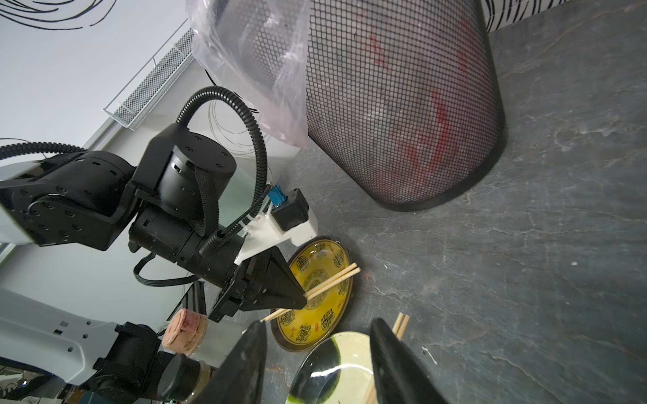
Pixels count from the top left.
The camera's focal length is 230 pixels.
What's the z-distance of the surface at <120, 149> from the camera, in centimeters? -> That's 55.9 cm.
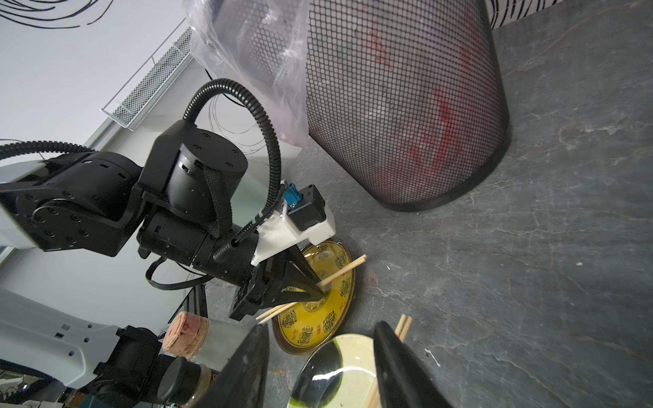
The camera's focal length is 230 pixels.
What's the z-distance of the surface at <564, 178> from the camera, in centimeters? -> That's 19.4 cm.
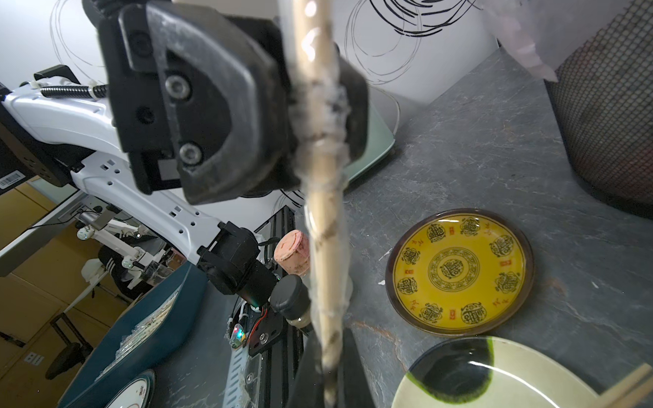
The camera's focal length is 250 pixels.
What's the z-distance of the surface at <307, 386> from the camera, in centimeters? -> That's 6.7 cm.
